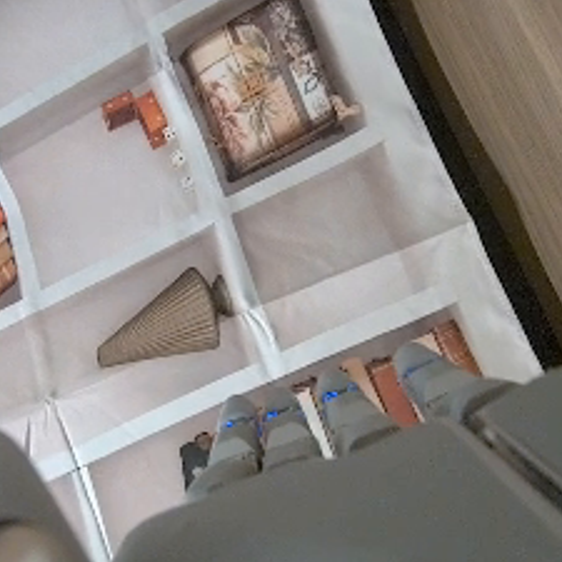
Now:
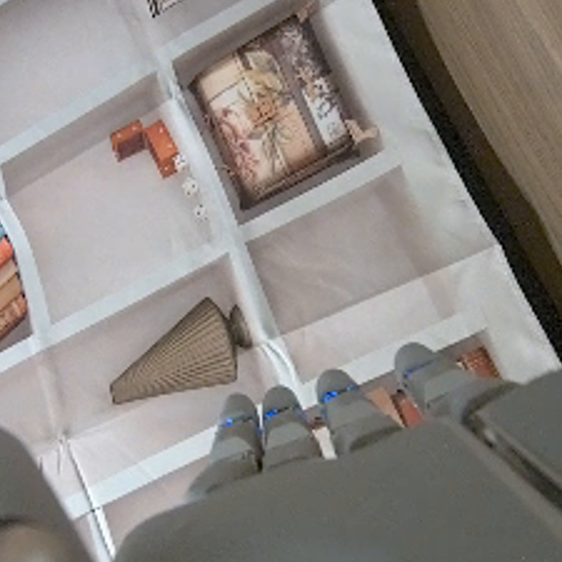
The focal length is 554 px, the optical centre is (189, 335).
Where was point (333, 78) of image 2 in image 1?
[320, 54]
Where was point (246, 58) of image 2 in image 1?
[235, 32]
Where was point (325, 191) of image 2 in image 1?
[309, 165]
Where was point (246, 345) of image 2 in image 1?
[228, 314]
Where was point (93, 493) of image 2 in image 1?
[79, 452]
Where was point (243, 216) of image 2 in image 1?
[229, 188]
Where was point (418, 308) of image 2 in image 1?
[393, 281]
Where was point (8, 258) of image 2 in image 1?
[0, 224]
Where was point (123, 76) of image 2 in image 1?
[115, 46]
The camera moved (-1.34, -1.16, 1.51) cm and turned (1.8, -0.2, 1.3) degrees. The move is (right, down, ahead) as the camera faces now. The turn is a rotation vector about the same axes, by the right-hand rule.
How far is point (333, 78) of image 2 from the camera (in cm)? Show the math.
Same point in image 1: (320, 54)
Lens distortion: small, but non-square pixels can throw off triangulation
Depth by eye ≈ 49.3 cm
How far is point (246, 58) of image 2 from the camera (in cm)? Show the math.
Same point in image 1: (235, 32)
Lens distortion: small, but non-square pixels can throw off triangulation
Depth by eye ≈ 50.9 cm
